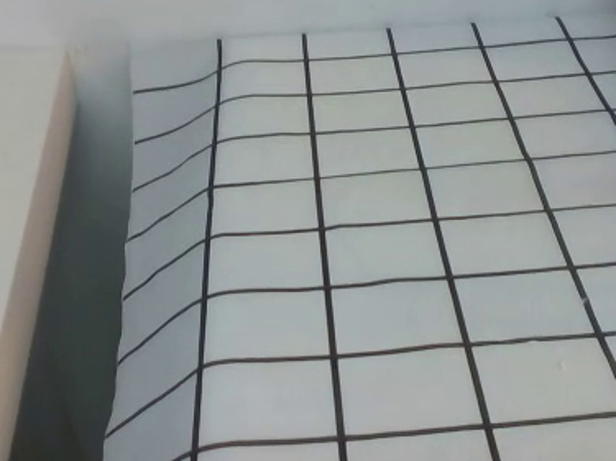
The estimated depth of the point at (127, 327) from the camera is 404 mm.
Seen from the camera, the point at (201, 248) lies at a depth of 431 mm.
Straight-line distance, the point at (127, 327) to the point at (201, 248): 49 mm.
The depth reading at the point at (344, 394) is 348 mm.
